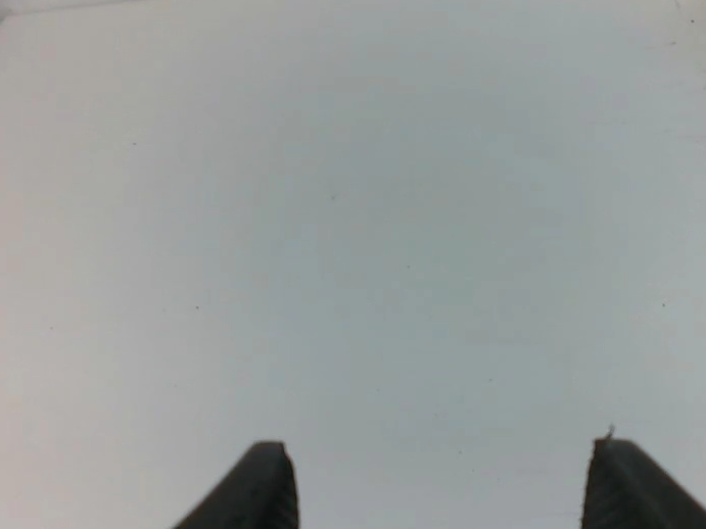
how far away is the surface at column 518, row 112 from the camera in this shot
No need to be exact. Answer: Approximately 44 cm.
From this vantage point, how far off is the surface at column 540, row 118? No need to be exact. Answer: That's 43 cm.
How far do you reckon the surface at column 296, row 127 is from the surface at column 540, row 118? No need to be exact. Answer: ~12 cm
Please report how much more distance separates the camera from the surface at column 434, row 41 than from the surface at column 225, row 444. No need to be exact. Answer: Around 19 cm, I think.
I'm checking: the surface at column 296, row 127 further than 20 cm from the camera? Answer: Yes.
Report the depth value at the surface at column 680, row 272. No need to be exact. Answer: Close to 34 cm.
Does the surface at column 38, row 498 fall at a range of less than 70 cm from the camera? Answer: Yes.
